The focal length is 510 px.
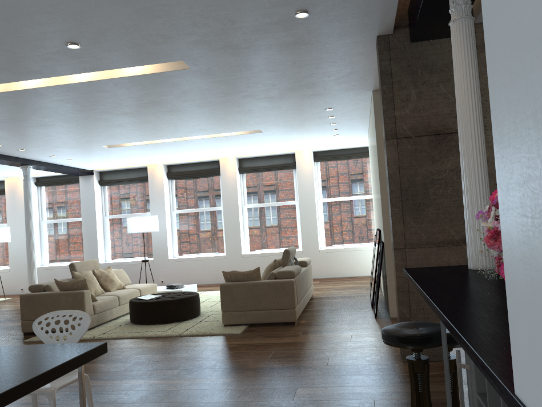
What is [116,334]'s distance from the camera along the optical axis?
6768 millimetres

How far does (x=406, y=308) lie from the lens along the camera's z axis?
4.57 metres

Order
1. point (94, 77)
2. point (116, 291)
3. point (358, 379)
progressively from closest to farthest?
1. point (358, 379)
2. point (94, 77)
3. point (116, 291)

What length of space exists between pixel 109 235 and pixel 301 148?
5477 millimetres

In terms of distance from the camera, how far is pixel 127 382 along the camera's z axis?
4565mm

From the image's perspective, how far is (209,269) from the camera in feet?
40.0

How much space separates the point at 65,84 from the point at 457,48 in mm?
4086

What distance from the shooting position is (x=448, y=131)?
14.9 ft

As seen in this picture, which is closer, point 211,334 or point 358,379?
point 358,379

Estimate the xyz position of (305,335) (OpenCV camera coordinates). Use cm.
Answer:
(40, 155, 592)

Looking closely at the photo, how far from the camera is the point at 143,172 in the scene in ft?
42.2

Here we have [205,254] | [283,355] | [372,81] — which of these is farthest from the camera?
[205,254]

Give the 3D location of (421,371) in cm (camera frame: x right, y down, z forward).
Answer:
(83, 92, 276)

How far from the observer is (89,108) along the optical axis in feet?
21.8

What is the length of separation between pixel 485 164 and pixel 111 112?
5144 millimetres

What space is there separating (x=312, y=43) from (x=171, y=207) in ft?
28.3

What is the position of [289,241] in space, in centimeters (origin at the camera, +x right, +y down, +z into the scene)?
(44, 92, 1221)

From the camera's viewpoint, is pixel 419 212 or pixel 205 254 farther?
pixel 205 254

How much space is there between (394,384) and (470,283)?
1.61 m

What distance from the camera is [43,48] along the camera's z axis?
4.44m

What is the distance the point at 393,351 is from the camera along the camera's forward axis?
16.3 feet

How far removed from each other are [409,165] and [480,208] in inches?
53.7
